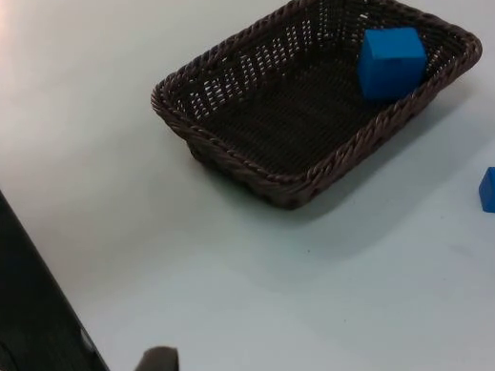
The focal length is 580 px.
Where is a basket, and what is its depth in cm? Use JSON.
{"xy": [222, 164], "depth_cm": 48.7}
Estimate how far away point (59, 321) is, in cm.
141.9
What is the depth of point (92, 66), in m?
0.697
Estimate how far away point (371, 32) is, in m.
0.582
